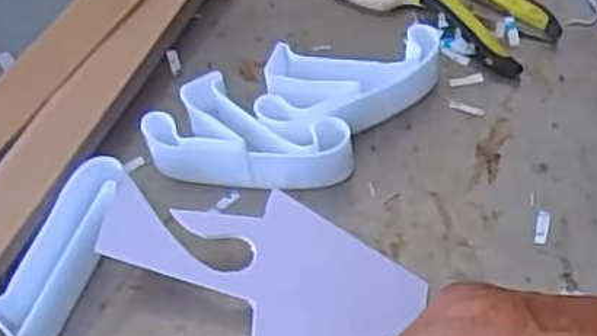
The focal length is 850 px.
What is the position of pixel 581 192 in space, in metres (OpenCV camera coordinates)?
(0.191, 0.017, 0.565)

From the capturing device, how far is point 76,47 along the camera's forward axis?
2.078 feet

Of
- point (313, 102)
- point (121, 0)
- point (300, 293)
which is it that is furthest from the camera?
point (121, 0)

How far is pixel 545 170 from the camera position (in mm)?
577

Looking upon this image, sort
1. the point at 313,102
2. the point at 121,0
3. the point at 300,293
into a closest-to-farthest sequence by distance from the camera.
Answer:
1. the point at 300,293
2. the point at 313,102
3. the point at 121,0

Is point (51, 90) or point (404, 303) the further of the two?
point (51, 90)

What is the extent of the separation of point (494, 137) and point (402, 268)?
126mm

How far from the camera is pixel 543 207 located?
0.560m

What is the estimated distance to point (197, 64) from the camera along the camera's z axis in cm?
65.7

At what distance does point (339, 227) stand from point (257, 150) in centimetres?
7.5

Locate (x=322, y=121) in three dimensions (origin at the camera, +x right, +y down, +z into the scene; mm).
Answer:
(16, -31, 567)

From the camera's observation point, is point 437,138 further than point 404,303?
Yes

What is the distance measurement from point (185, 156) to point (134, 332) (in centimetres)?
11.8

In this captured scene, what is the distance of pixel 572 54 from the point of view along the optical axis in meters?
0.627

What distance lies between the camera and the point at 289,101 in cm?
57.9

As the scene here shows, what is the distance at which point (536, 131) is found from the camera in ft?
1.955

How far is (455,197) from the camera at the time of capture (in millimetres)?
570

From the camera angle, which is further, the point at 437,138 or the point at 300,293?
the point at 437,138

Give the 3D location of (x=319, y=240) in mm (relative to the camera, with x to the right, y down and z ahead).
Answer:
(13, 46, 538)

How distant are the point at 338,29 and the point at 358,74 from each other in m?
0.101

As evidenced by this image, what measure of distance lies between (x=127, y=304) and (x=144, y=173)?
96mm

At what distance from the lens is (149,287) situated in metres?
0.558

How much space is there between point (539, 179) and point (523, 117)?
0.173ft
